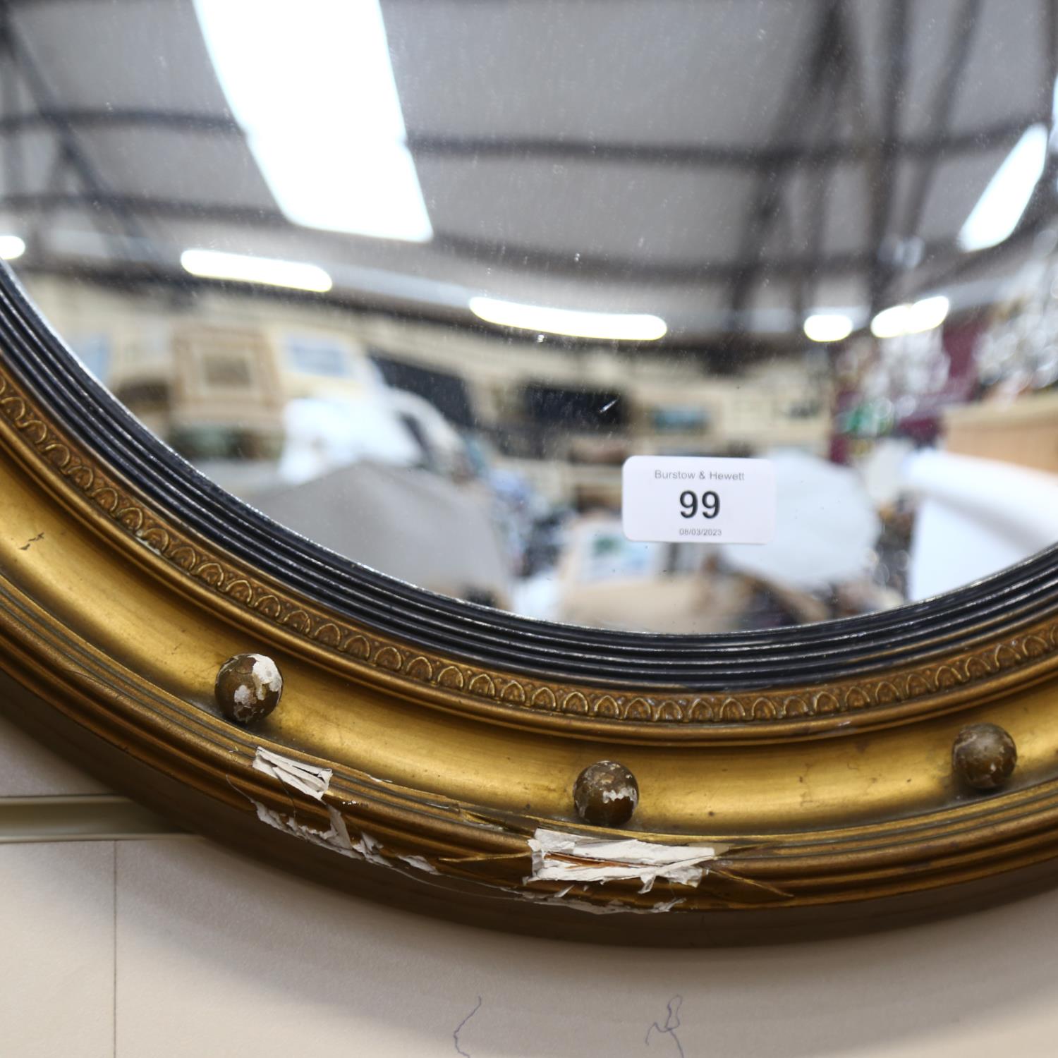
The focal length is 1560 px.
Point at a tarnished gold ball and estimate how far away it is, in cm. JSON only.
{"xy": [247, 688], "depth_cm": 35.6}
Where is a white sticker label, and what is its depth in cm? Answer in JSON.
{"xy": [698, 499], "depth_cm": 39.5}
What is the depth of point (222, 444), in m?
0.37
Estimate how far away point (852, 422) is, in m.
0.40
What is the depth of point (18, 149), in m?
0.37
